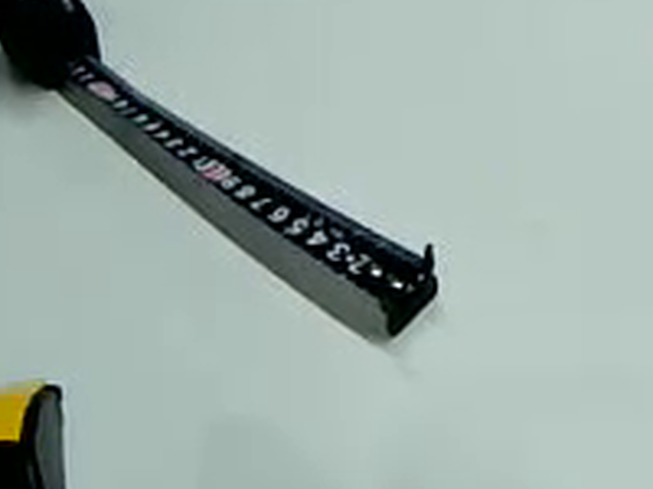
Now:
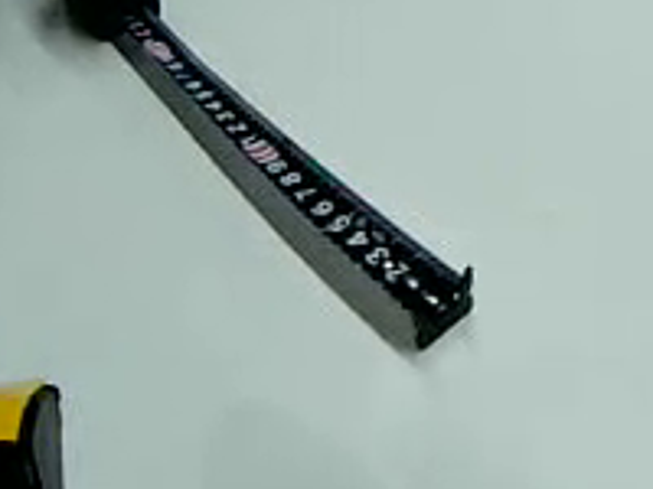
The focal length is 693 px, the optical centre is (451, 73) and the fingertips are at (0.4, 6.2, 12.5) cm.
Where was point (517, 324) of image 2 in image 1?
[488, 311]
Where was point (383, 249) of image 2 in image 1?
[343, 244]
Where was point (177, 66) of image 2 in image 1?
[123, 103]
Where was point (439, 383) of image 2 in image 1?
[415, 368]
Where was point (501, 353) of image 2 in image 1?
[475, 338]
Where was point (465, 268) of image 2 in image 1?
[425, 249]
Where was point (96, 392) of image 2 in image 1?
[76, 420]
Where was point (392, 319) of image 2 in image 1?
[360, 309]
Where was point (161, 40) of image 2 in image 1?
[104, 81]
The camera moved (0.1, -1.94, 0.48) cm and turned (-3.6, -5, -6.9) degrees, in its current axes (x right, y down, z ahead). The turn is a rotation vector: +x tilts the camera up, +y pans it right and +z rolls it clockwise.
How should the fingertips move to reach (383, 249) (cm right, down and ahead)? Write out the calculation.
Match in image 1: (343, 244)
Lens distortion: small
Corrected for the turn = (343, 244) rotated by (3.6, 5, 6.9) degrees = (388, 187)
Disparity in y = 187 - 249 = -62 px
Pixels from centre = 187 - 73 = 114 px
Depth = (focal length * move down - pixels from centre * move ahead) / disparity = (693 * (-1.94) - 114 * 0.48) / (-62) = (-1344.42 - 54.72) / (-62) = -1399.14 / (-62) = 22.6 cm
Right of the camera: about -2.3 cm
Down from the camera: about 5.9 cm
From the fingertips = (right, down, depth) - fingertips = (-2.3, 5.9, 22.6) - (0.4, 6.2, 12.5) = (-2.7, -0.3, 10.1) cm
Between the fingers? no
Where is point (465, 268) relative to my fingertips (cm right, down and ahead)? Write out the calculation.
Match in image 1: (425, 249)
Lens distortion: small
Corrected for the turn = (425, 249) rotated by (3.6, 5, 6.9) degrees = (467, 203)
Disparity in y = 203 - 268 = -65 px
Pixels from centre = 203 - 73 = 130 px
Depth = (focal length * move down - pixels from centre * move ahead) / disparity = (693 * (-1.94) - 130 * 0.48) / (-65) = (-1344.42 - 62.4) / (-65) = -1406.82 / (-65) = 21.6 cm
Right of the camera: about 0.4 cm
Down from the camera: about 6.2 cm
From the fingertips = (right, down, depth) - fingertips = (0.4, 6.2, 21.6) - (0.4, 6.2, 12.5) = (0.0, 0.0, 9.1) cm
Between the fingers? no
